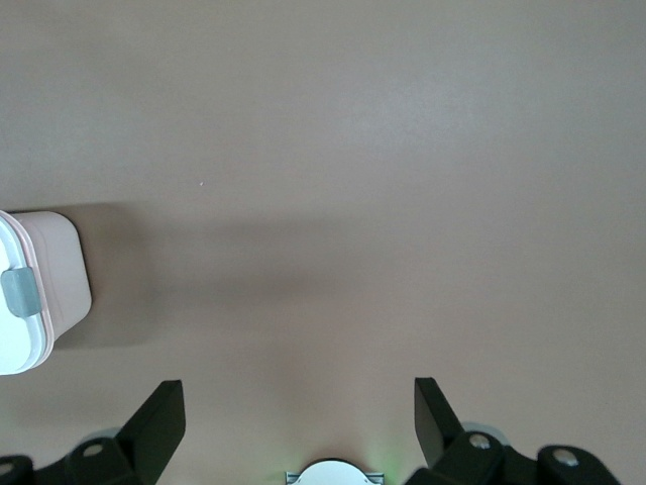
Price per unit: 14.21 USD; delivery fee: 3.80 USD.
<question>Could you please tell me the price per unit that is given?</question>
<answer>14.21 USD</answer>
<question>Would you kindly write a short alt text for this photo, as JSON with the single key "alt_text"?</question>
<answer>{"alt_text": "A pale lidded container at the left edge of a plain greyish-beige surface, with black gripper parts along the bottom."}</answer>
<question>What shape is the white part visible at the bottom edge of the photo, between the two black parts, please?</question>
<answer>The visible part is shaped like a half-circle or dome.</answer>
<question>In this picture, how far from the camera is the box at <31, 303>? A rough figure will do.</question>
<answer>Maybe 51cm.</answer>
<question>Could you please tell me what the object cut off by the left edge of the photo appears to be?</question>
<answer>It appears to be a lidded storage container with a clip on its side.</answer>
